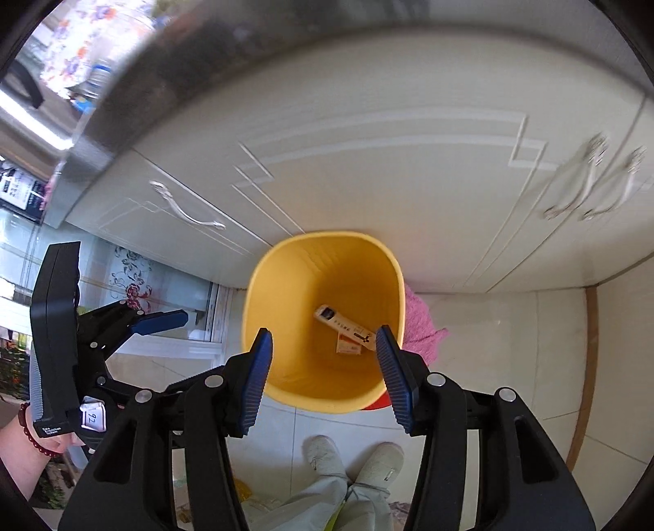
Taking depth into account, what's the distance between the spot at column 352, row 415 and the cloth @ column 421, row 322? Somewhere around 426 mm.
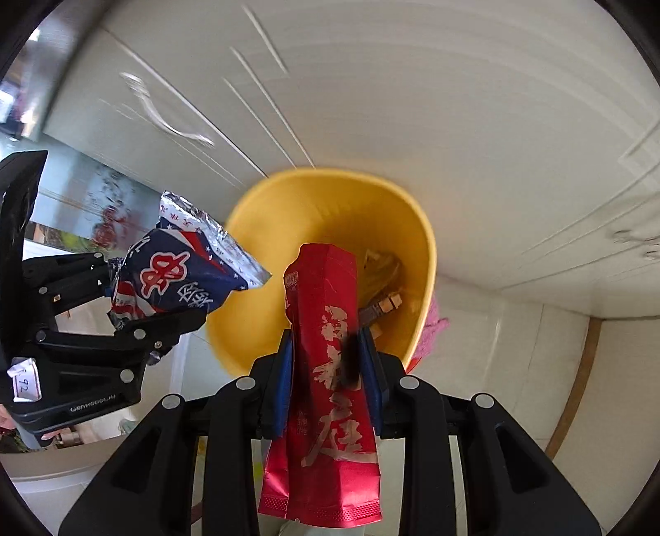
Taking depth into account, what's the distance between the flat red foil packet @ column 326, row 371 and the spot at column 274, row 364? Somewhere around 23 mm.
